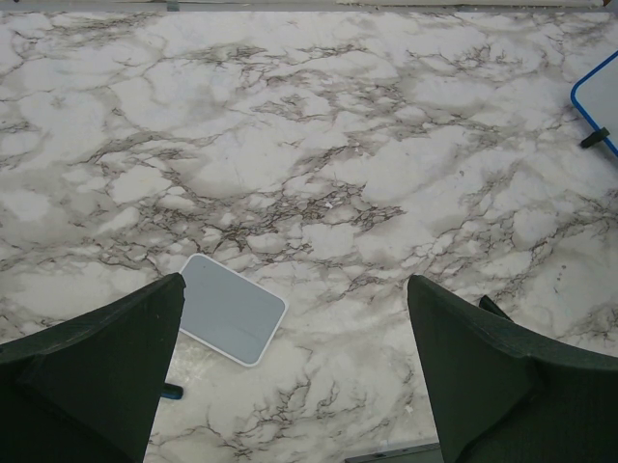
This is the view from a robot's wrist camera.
The extra depth of the point at x=31, y=315 over the point at x=464, y=419 is 0.231 m.
Weighing the point at x=70, y=230 against the point at x=210, y=16 for camera distance, the nearer is the point at x=70, y=230.
Comparing how far the point at x=5, y=324 and the point at x=129, y=182 are from the camera, the nearer is the point at x=5, y=324.
The camera's distance to the point at x=42, y=273 comes out to 0.340 m.
